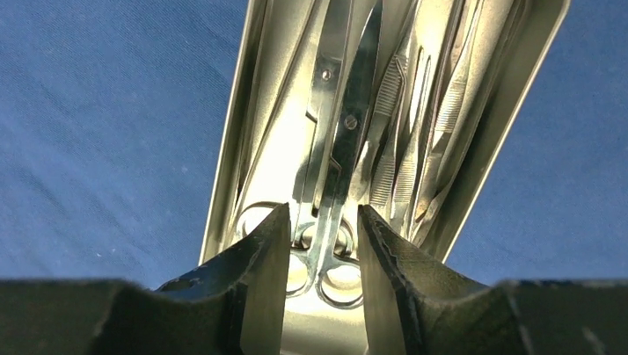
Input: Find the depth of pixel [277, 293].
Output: 11.1 cm, roughly.
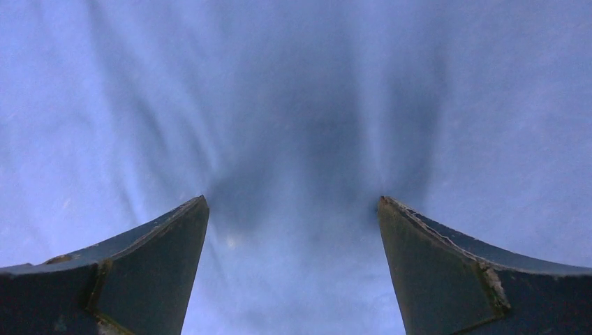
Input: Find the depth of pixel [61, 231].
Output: 16.4 cm, roughly.
